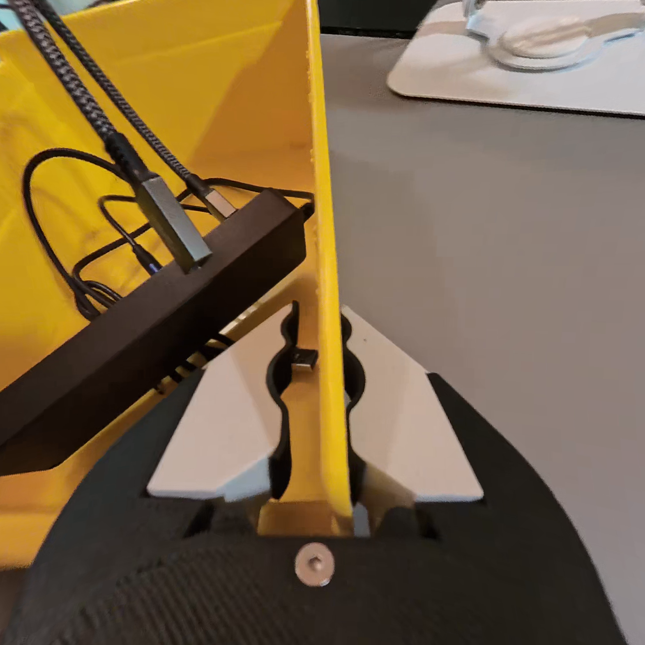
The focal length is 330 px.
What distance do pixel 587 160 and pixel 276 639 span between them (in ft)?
0.981

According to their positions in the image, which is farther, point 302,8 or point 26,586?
point 302,8

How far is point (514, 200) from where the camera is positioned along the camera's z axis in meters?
0.220

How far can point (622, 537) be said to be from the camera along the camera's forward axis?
125 mm

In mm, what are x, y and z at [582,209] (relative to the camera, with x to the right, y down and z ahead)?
(158, -68, 208)

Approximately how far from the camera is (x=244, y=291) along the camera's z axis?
0.522 ft

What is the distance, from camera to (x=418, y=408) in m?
0.082

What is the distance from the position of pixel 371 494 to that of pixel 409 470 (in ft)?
0.035

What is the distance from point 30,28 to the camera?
11.6 centimetres

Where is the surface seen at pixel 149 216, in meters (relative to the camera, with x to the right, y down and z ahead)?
(-0.071, -0.043, 0.136)

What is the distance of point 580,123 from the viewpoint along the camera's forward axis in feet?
0.807

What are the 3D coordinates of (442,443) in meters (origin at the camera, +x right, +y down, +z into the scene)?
(0.027, 0.027, 0.073)

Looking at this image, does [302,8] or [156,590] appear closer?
[156,590]

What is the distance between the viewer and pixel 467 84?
0.936ft

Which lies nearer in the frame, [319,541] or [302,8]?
[319,541]

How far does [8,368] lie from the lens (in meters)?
0.183

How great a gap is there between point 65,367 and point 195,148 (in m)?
0.212

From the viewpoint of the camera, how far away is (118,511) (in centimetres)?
5.8

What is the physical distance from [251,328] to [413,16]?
15.53 inches

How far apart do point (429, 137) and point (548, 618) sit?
0.291 metres
